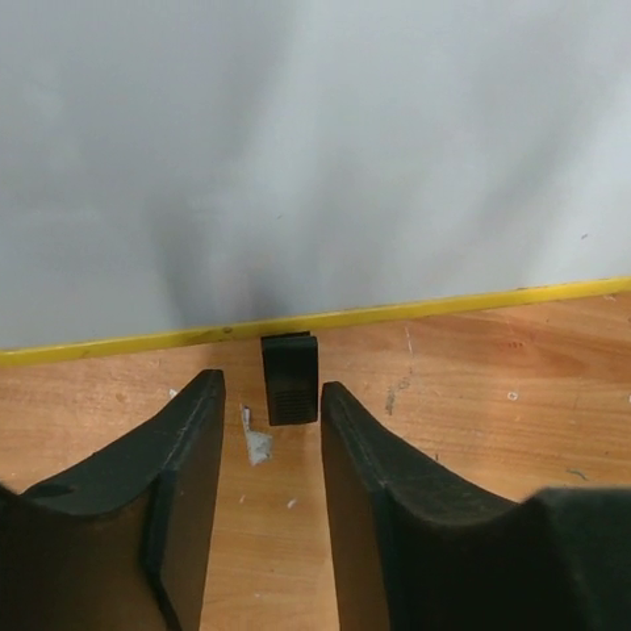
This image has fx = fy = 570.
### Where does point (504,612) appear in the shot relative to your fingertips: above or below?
below

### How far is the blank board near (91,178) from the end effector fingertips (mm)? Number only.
73

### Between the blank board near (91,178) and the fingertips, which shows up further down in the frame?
the fingertips

